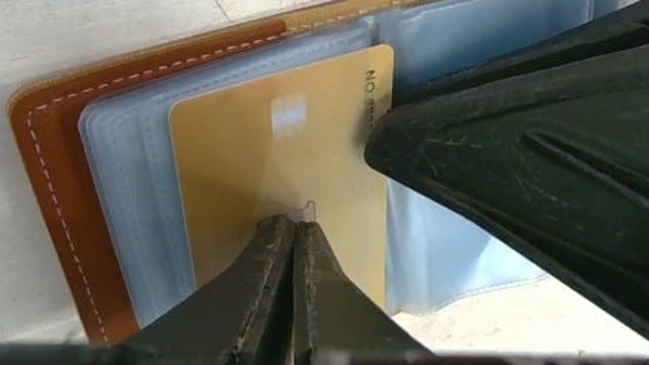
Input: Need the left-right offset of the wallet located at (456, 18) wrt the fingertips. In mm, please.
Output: right by 38 mm
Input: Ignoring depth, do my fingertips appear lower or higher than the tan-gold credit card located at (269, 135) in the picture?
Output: lower
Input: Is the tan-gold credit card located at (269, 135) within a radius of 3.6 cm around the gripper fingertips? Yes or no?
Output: yes
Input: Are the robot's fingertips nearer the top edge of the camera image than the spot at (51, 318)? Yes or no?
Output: yes
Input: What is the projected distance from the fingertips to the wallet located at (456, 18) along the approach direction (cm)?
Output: 4.2 cm
